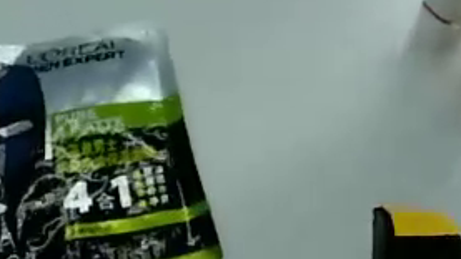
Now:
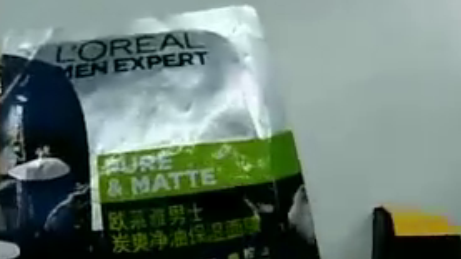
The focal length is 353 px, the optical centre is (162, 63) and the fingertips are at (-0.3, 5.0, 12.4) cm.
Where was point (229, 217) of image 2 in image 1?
[133, 146]
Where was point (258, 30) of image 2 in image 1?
[161, 35]
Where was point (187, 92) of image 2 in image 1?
[109, 74]
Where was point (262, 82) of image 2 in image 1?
[160, 66]
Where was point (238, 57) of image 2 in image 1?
[144, 52]
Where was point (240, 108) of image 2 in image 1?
[143, 82]
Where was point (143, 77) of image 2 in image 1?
[82, 67]
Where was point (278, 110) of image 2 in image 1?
[172, 83]
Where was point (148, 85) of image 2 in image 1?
[85, 72]
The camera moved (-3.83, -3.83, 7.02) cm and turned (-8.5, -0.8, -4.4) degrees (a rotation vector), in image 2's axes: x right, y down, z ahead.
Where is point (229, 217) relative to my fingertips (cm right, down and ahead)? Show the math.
In image 1: (133, 146)
Lens distortion: too large to triangulate
Estimated depth ≈ 11.4 cm
Right of the camera ≈ 2.4 cm
Down from the camera ≈ 5.4 cm
From the fingertips = (right, down, depth) − fingertips = (2.4, 5.4, 11.4) − (-0.3, 5.0, 12.4) = (2.7, 0.4, -1.0) cm
Is that point where the fingertips would close? maybe
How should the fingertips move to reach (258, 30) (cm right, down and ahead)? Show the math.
In image 1: (161, 35)
Lens distortion: small
Corrected for the turn = (161, 35) rotated by (8.5, 0.8, 4.4) degrees = (170, -18)
Disparity in x = 170 − 258 = -88 px
Pixels from centre = 170 − 162 = 8 px
Depth = (focal length × move right − pixels from centre × move ahead) ÷ disparity = (353 × (-3.83) − 8 × 7.02) ÷ (-88) = (-1351.99 − 56.16) ÷ (-88) = -1408.15 ÷ (-88) = 16.0 cm
Right of the camera = (x − centre x) × depth ÷ focal length = (258 − 162) × 16.0 ÷ 353 = 4.4 cm
Down from the camera = (y − centre y) × depth ÷ focal length = (30 − 63) × 16.0 ÷ 353 = -1.5 cm
From the fingertips = (right, down, depth) − fingertips = (4.4, -1.5, 16.0) − (-0.3, 5.0, 12.4) = (4.7, -6.5, 3.6) cm
Is that point where the fingertips would close? no
